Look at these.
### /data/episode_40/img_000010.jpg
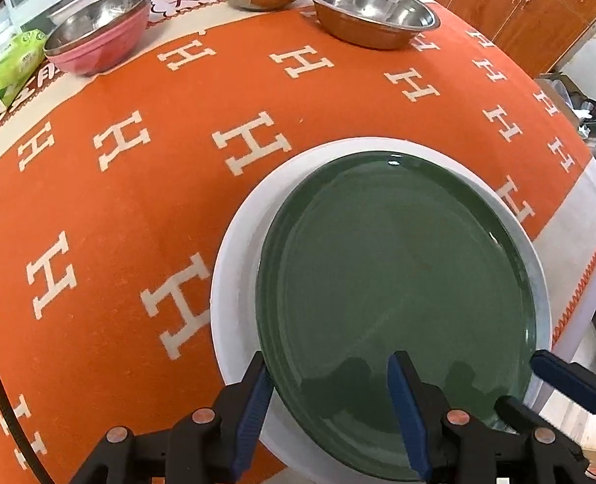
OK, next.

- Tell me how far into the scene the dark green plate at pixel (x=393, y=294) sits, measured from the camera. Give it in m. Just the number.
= 0.133
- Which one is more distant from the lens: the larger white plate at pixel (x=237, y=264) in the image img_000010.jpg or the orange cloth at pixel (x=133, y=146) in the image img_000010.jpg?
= orange cloth
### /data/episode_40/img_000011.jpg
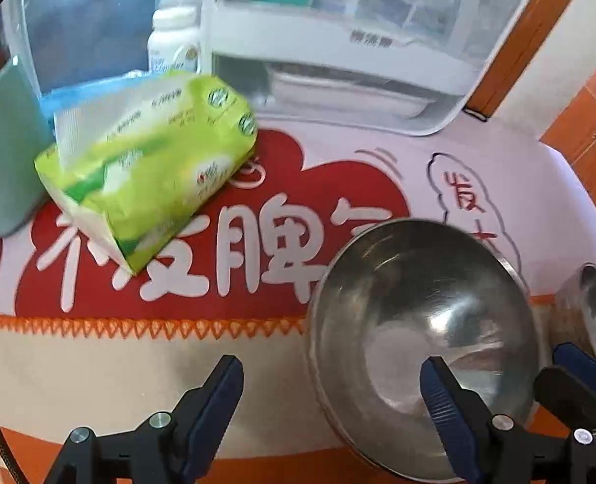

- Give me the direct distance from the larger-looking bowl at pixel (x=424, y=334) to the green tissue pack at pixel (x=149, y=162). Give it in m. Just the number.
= 0.177
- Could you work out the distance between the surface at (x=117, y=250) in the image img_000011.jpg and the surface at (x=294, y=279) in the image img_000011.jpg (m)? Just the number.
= 0.106
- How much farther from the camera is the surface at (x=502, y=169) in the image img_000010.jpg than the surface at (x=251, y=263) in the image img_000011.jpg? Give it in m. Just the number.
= 0.041
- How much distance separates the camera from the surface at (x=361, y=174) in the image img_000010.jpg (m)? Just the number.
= 0.151
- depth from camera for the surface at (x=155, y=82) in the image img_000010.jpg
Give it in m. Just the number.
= 0.227
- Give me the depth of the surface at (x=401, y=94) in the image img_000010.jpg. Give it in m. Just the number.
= 0.244
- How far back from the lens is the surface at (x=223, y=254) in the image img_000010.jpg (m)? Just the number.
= 0.153
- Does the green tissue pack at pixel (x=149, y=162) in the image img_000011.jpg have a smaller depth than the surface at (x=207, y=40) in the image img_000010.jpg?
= Yes
